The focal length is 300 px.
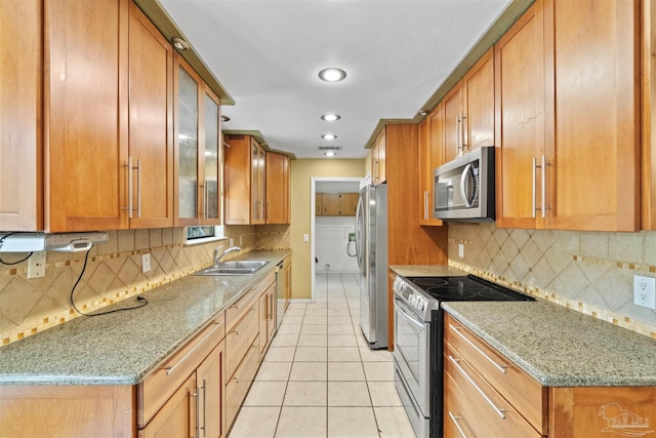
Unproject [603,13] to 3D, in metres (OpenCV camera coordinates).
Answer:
(0.96, -0.72, 1.07)

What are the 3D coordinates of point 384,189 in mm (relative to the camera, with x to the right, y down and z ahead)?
(588, -307, 3146)

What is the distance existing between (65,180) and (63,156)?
0.26ft

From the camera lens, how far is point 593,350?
3.56ft

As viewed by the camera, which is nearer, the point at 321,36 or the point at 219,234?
the point at 321,36

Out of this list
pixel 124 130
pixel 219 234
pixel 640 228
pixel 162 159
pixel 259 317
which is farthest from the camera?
pixel 219 234

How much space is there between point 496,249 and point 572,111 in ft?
4.14

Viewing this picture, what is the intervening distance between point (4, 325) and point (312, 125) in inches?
108

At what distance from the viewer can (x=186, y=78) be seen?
1.93 meters

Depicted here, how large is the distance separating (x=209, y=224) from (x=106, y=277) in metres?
0.77

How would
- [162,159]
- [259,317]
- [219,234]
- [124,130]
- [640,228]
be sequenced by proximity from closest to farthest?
[640,228], [124,130], [162,159], [259,317], [219,234]

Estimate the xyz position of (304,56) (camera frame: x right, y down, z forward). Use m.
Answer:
(-0.14, -1.00, 1.88)

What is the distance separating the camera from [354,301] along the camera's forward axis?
16.6 ft

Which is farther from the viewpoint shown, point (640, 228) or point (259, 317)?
point (259, 317)

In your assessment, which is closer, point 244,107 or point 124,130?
point 124,130

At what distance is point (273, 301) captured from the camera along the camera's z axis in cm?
326

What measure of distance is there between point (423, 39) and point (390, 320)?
2471 millimetres

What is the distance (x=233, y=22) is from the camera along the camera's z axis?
1.55 metres

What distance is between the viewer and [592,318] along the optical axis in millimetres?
1405

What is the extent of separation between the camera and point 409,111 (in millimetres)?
2811

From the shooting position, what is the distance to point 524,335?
1.22 meters

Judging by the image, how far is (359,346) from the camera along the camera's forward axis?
3229 millimetres

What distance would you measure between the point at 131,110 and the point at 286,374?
229 centimetres
